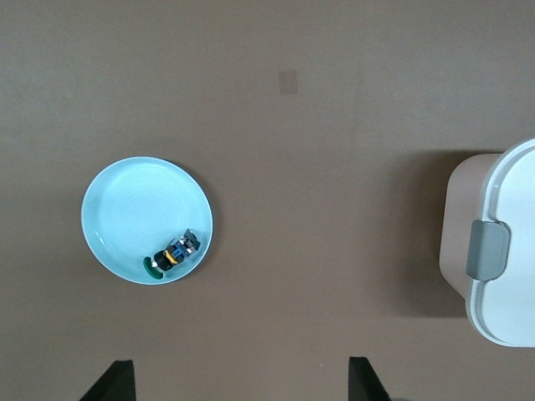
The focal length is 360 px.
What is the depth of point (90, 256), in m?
0.55
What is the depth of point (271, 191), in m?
0.52
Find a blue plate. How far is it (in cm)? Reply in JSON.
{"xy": [142, 201], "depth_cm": 52.3}
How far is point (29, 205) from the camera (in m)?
0.53
